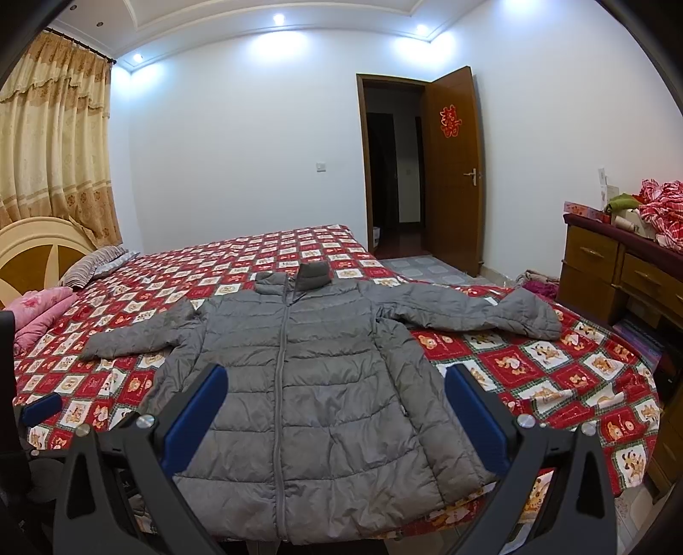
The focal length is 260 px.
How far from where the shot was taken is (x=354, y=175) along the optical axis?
2240 mm

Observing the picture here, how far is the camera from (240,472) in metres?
0.235

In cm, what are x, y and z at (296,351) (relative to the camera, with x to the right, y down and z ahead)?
(-6.1, 9.6, 41.7)

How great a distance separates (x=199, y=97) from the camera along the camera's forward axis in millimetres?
1684

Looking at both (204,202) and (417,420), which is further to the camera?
(204,202)

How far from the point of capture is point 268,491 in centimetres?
21.9

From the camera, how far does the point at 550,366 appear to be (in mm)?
310

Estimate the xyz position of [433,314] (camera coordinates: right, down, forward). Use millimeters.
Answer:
(179, 40, 452)

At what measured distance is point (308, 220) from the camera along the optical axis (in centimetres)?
233.4

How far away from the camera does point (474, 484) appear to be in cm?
17.2

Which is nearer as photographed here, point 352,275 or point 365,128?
point 352,275

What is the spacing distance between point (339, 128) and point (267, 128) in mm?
641

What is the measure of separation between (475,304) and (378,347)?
0.715 ft

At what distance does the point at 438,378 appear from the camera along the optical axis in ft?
1.068

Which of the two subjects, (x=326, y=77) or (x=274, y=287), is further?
(x=326, y=77)

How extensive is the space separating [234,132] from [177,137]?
1.885 feet

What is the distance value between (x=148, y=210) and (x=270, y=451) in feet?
8.678

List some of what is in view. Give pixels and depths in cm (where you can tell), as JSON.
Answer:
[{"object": "wooden dresser", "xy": [614, 273]}, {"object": "open brown door", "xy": [451, 170], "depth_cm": 208.1}]
